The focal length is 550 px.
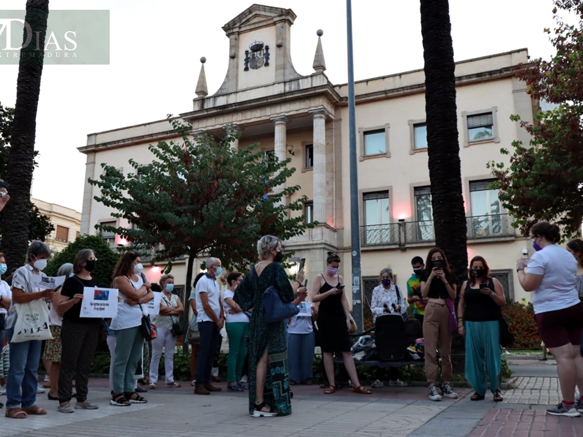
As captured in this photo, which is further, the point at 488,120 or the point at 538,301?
the point at 488,120

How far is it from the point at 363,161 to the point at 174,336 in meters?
19.2

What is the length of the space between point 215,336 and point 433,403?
3403 mm

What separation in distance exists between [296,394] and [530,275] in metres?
3.84

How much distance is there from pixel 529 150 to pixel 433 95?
7.00m

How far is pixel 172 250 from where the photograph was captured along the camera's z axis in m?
14.2

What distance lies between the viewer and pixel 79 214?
6242cm

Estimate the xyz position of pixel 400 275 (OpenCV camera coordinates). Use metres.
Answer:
(5.14, 2.69, 25.95)

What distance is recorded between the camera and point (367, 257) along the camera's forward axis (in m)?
26.7

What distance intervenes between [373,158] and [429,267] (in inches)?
803

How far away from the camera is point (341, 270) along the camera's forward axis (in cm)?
2660

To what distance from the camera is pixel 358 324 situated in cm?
1315

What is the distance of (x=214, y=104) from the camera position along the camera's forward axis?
30.1 metres

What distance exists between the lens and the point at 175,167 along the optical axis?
14.3m

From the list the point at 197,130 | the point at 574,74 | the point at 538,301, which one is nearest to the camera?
the point at 538,301

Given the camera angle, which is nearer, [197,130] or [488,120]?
[488,120]

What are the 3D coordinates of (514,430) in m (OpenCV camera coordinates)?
(1.93, 1.84, 4.75)

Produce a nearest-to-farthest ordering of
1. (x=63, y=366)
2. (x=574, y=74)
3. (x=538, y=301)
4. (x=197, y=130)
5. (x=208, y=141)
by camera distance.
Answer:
1. (x=538, y=301)
2. (x=63, y=366)
3. (x=574, y=74)
4. (x=208, y=141)
5. (x=197, y=130)

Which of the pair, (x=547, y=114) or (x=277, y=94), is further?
(x=277, y=94)

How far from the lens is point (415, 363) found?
25.3 feet

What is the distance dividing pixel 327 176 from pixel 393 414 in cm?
2242

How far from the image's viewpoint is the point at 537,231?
580 centimetres

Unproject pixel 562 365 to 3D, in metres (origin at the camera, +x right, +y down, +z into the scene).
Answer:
(2.61, 1.42, 5.26)
